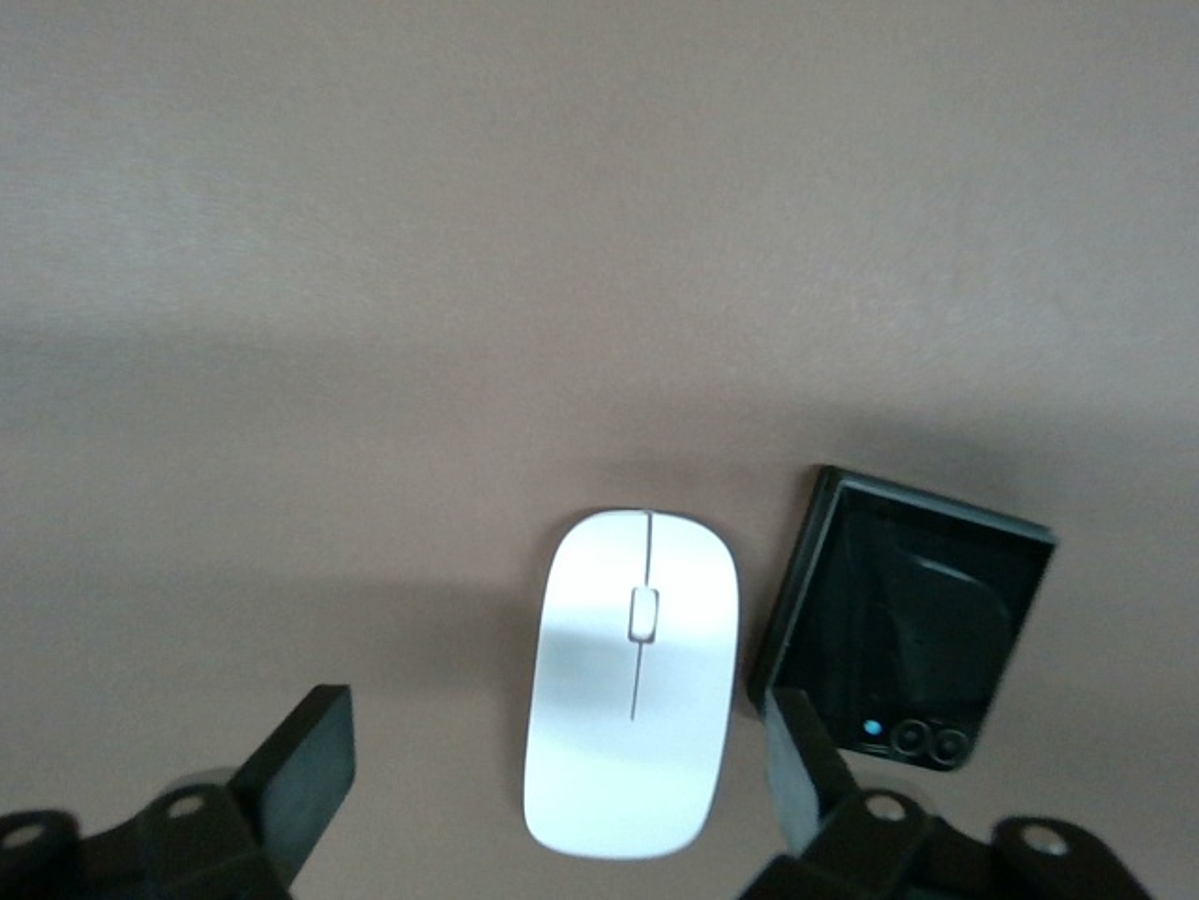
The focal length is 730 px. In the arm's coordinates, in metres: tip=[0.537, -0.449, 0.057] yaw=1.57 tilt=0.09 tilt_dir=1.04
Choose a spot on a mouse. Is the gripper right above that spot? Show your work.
Mouse: pixel (636, 681)
Where the gripper would land: (558, 663)
Gap right in the image ≈ 0.022 m
Gap up in the image ≈ -0.006 m
Image right, in the arm's axes = (cos(yaw), sin(yaw)) = (cos(1.57), sin(1.57)) = (0.001, 1.000)
Image up, in the arm's axes = (-sin(yaw), cos(yaw)) = (-1.000, 0.001)
Move = gap right * image right + gap up * image up = 0.022 * (0.001, 1.000) + (-0.006) * (-1.000, 0.001) = (0.006, 0.022) m
Goal = tip + move = (0.537, -0.449) + (0.006, 0.022) = (0.543, -0.427) m
Length of the move = sqrt(0.006^2 + 0.022^2) = 0.023 m
Lined up (within 0.02 m)? 0.023 >= 0.02, so no
